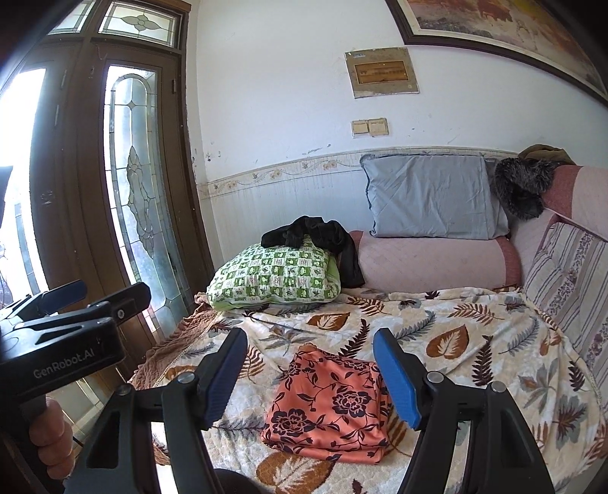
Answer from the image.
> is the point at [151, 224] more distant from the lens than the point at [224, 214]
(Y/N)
N
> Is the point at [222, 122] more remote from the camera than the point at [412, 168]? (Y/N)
Y
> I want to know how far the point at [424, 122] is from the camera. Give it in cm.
83.8
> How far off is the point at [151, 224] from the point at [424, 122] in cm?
144.7
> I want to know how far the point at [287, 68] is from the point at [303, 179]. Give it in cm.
67.1
